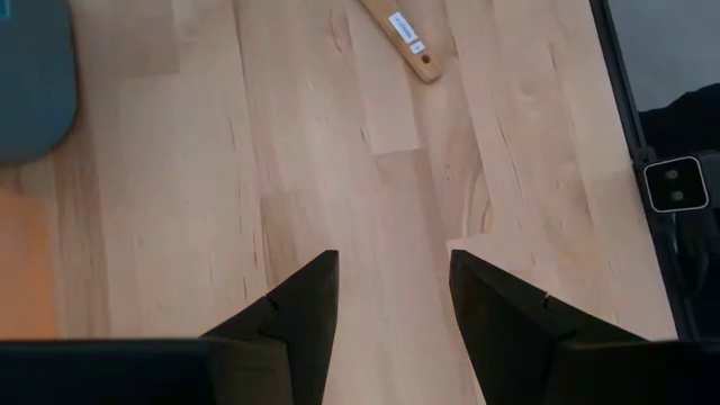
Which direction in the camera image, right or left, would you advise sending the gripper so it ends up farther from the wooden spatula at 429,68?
left
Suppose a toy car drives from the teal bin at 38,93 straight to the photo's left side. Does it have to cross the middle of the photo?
no
